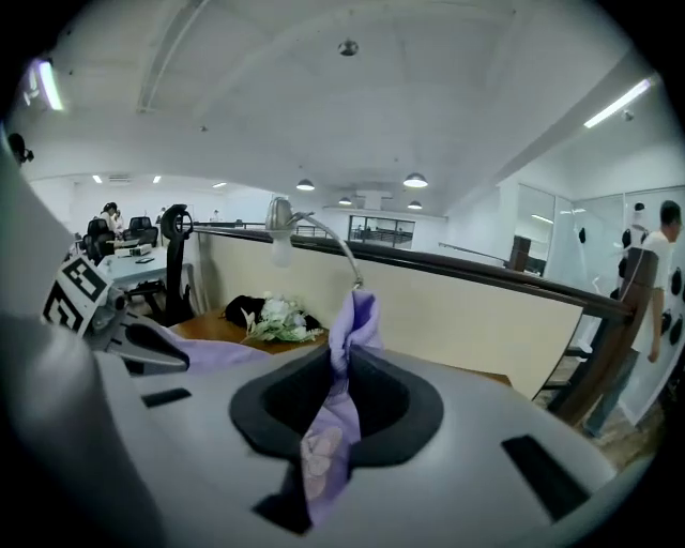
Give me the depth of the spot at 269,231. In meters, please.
0.271 meters
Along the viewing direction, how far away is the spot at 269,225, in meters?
0.269 meters
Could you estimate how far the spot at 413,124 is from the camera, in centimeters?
232.4 centimeters
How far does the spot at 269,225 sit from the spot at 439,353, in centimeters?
52.1 centimeters
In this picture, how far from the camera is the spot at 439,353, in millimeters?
378 millimeters
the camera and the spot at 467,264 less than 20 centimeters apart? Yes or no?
no
